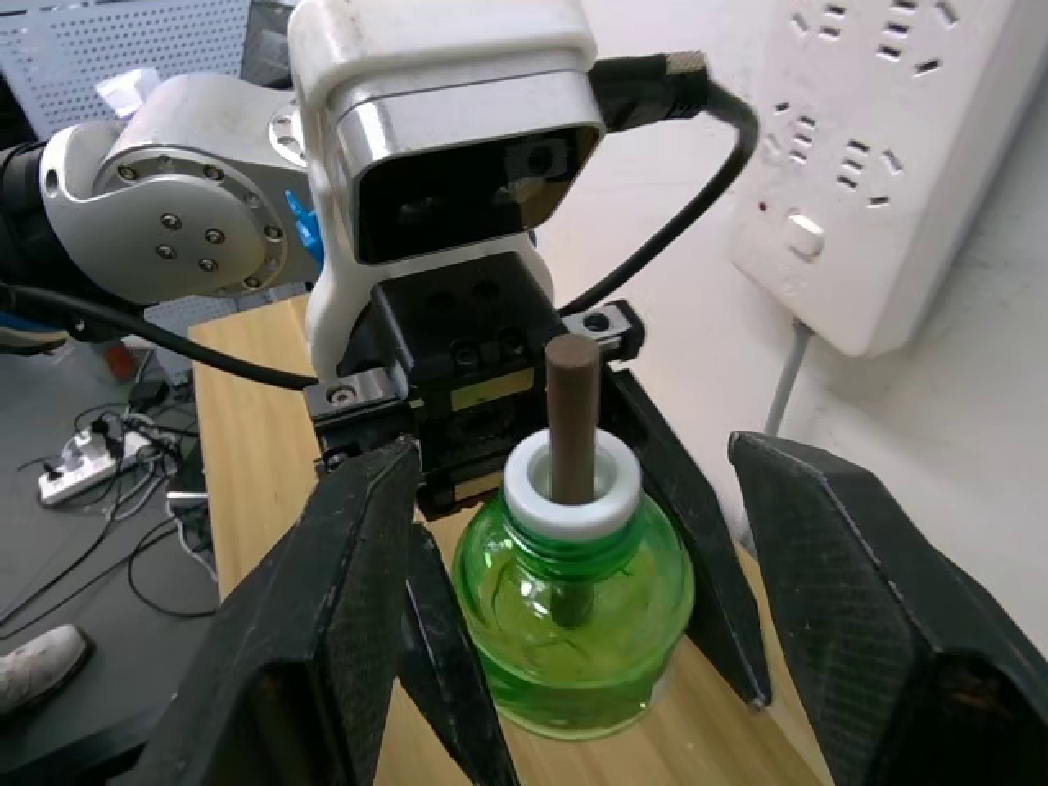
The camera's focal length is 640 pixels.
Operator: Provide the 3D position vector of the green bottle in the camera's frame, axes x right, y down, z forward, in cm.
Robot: [0.8, 3.6, 11.2]
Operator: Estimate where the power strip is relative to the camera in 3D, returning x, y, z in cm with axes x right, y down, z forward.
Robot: [-88.8, 15.3, 126.2]
